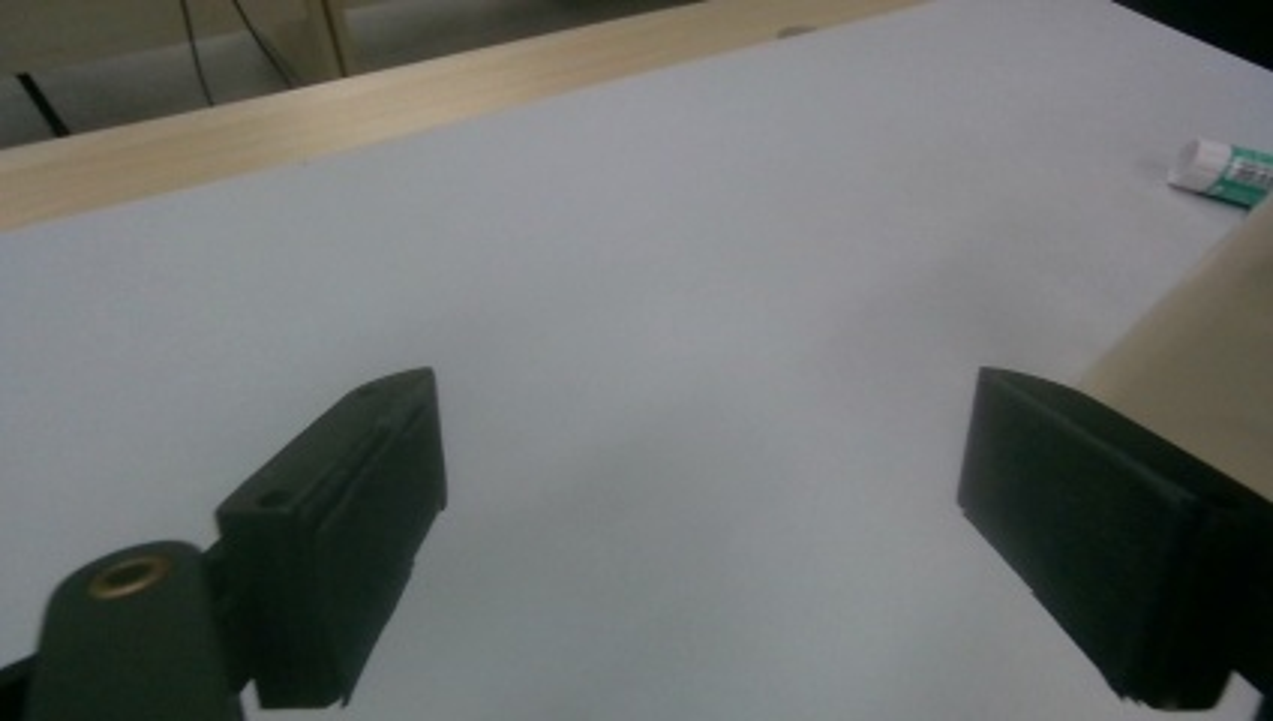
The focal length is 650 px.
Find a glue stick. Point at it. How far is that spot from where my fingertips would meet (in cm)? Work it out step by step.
Where the fingertips would meet: at (692, 403), depth ≈ 11.4 cm
Glue stick: at (1223, 169), depth ≈ 33.2 cm
Forward = object depth − fingertip depth = 33.2 − 11.4 = 21.8 cm
Right of the fingertips ≈ 29.1 cm
Down from the fingertips ≈ -10.5 cm
Total distance = √(forward² + right² + down²) = √(21.8² + 29.1² + (-10.5)²) = 37.8 cm
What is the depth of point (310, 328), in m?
0.24
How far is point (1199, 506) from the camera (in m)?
0.06
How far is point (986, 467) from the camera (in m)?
0.09
